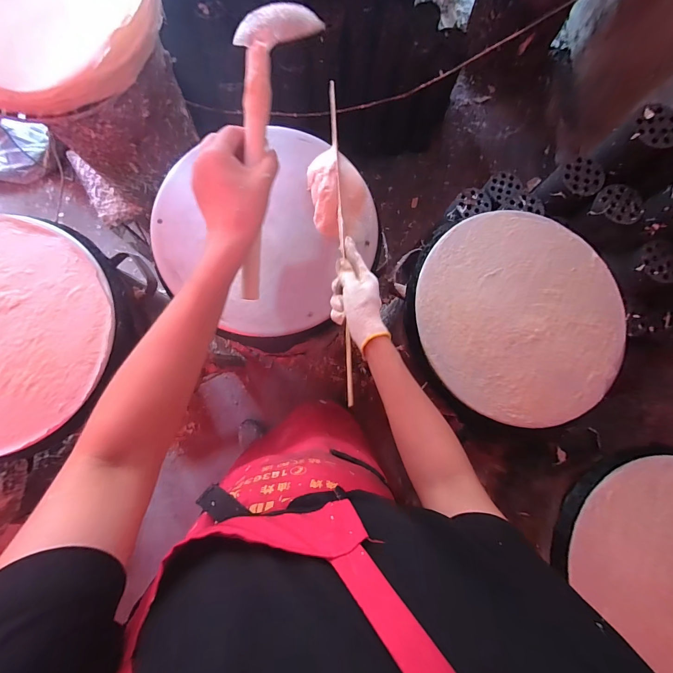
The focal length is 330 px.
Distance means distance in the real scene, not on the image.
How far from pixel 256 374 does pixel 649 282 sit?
1.221 metres

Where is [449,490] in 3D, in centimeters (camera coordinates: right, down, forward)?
(12.6, 17.1, 37.1)

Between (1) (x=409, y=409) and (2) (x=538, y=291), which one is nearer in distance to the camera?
(1) (x=409, y=409)

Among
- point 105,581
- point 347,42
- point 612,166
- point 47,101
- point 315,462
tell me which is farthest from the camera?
point 347,42

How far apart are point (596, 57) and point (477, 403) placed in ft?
5.799

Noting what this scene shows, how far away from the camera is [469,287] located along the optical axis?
0.574 metres

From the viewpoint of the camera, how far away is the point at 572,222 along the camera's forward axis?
2.628 feet

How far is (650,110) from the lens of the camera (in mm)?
687

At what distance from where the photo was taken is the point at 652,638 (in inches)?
21.10

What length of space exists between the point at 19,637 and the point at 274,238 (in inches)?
20.26

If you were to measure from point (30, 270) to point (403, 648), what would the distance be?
687 millimetres

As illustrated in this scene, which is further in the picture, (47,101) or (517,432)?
(517,432)

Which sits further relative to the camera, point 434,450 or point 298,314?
point 298,314

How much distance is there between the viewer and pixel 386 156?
4.691 ft

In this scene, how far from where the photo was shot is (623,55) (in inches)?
50.48

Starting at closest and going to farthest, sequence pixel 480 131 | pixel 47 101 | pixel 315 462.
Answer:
pixel 315 462 < pixel 47 101 < pixel 480 131

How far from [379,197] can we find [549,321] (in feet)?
3.499

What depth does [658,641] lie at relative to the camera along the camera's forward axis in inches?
21.10

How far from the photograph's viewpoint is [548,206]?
81.9 centimetres

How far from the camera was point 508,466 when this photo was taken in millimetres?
803

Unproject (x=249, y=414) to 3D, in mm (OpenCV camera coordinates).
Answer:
(-351, 314, 1351)

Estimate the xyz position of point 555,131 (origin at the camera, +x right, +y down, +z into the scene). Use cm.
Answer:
(99.6, -93.3, 152.2)

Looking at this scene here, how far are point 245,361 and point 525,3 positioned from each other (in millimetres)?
1672
